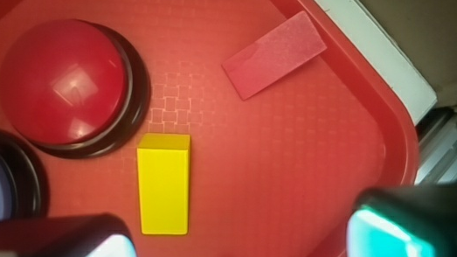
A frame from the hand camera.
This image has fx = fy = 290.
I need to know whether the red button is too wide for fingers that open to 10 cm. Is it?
No
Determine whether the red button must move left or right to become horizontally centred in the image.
right
